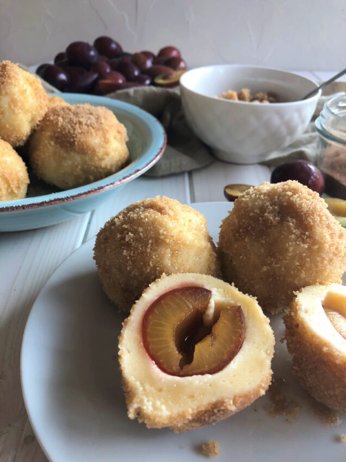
Ignore everything else; how wide is the white textured bowl seen at <242, 116>?
A. 30.2 cm B. 19.7 cm C. 12.9 cm
C.
Whats the length of the bowl rim seen at <250, 103>
A. 26.0 cm B. 13.9 cm
B.
Distance of the white textured bowl seen at <242, 116> relative to the bowl rim seen at <250, 103>, in cm?
1.5 cm
